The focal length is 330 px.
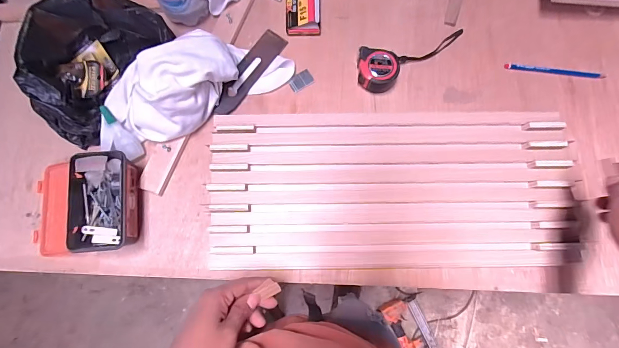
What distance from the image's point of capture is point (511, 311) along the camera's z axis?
4.338 ft

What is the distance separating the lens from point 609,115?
22.90 inches

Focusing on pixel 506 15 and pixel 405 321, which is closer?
pixel 506 15

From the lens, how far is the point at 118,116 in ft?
1.705

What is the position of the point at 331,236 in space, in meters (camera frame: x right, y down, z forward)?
(0.036, 0.100, 0.523)

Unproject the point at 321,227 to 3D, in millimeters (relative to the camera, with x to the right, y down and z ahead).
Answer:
(19, 87, 524)

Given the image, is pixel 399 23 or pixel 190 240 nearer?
pixel 190 240

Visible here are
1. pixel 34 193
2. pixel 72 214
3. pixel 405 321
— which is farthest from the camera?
pixel 405 321

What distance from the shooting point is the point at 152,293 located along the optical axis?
51.01 inches

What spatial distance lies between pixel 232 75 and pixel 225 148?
0.117m

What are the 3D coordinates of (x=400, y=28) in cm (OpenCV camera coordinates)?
(16.5, -26.6, 60.7)

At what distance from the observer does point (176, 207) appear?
0.523 meters

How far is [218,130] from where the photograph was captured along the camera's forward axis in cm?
52.8

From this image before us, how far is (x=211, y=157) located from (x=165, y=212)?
0.116 meters

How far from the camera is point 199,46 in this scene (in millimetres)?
475

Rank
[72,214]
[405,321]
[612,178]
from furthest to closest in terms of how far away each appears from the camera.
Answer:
[405,321], [72,214], [612,178]

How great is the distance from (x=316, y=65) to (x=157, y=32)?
0.869 ft

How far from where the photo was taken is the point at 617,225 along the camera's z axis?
367mm

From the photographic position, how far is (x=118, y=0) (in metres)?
0.519

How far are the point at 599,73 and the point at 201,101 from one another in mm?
690

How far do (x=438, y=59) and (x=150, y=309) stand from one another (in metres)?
1.353

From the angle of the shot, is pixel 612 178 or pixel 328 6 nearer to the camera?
pixel 612 178

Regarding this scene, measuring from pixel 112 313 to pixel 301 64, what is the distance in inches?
49.86
